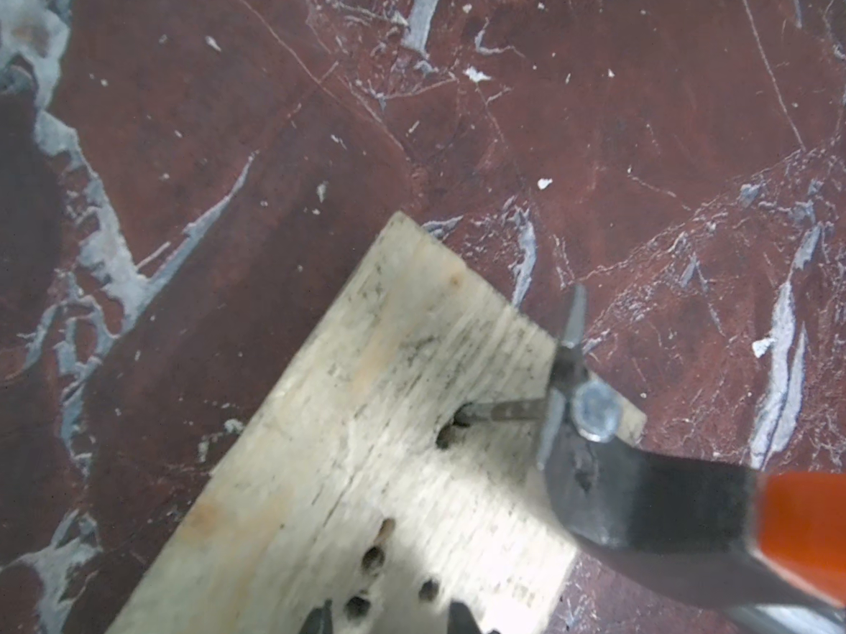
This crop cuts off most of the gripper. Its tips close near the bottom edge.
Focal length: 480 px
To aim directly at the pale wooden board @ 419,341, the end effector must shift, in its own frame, up.
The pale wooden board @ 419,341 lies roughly 2.1 in from the fingertips.
